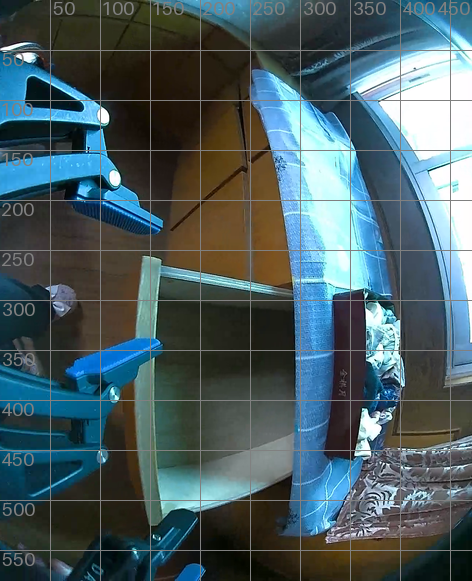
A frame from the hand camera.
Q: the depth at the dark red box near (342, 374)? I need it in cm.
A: I'd say 26.7 cm.
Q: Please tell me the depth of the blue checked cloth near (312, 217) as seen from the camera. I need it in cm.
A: 31.6 cm from the camera.
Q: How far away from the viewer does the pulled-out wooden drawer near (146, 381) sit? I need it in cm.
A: It's about 18.2 cm away.
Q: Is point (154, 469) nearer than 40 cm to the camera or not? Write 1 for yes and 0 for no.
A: 1
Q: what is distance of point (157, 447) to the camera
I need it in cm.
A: 28.0 cm from the camera.
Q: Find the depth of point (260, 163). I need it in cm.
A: The camera is 45.8 cm from point (260, 163).
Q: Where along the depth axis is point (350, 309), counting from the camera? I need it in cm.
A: Roughly 27.9 cm from the viewpoint.
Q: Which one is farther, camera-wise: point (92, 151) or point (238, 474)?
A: My answer is point (238, 474).
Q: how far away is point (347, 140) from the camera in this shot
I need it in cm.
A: Approximately 53.5 cm.
